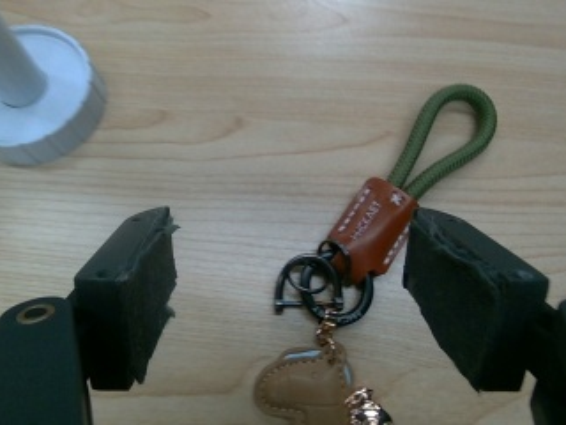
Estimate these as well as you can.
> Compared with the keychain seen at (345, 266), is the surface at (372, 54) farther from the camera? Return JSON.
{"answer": true}
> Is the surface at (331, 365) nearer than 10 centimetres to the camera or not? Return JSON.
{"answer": false}
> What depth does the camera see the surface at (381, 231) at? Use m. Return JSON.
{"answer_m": 0.14}
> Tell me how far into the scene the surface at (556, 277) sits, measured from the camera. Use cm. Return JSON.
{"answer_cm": 16}
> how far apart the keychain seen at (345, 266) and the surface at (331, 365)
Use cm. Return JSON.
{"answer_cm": 3}
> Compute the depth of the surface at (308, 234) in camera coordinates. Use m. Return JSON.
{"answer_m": 0.15}
